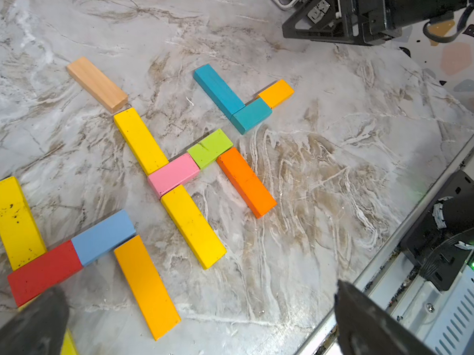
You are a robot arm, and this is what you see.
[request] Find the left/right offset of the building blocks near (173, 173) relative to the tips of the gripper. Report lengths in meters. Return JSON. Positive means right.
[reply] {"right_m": -0.032}
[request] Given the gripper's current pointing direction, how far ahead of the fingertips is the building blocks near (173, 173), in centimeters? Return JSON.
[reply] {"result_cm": 21.8}
